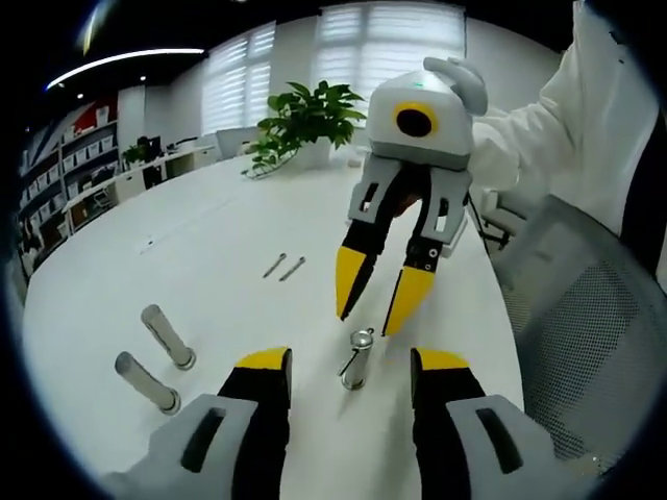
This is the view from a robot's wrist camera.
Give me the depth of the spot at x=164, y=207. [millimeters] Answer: 443mm.
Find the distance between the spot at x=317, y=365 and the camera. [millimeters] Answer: It's roughly 168mm from the lens.
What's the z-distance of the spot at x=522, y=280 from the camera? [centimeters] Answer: Somewhere near 25.6cm.
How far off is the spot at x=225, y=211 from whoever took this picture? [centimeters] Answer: Looks like 41.8cm.
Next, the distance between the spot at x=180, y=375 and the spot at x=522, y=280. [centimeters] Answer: Close to 43.6cm.
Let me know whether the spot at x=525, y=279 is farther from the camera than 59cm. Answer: no
